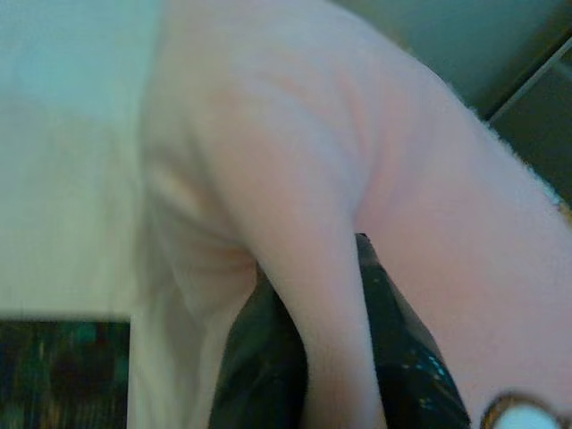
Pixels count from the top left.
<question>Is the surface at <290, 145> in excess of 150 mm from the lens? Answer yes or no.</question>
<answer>no</answer>
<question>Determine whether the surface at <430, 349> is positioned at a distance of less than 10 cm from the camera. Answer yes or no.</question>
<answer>yes</answer>
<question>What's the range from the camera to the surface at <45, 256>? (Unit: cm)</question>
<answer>23 cm</answer>
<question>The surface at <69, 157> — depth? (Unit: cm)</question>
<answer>29 cm</answer>
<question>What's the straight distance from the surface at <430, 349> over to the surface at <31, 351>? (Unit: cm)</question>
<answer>21 cm</answer>
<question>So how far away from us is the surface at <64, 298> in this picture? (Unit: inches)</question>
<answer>9 in</answer>
